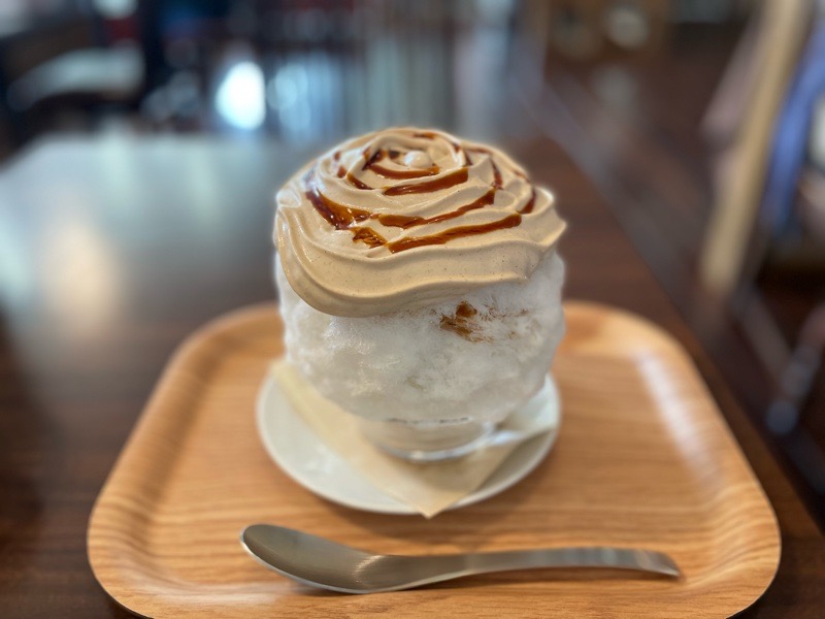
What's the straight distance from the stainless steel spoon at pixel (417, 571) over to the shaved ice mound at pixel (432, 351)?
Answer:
around 9.3 cm
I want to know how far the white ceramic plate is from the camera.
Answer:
around 42.4 cm
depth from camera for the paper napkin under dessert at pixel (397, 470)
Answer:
around 42.8 cm
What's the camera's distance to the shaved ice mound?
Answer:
around 37.9 cm
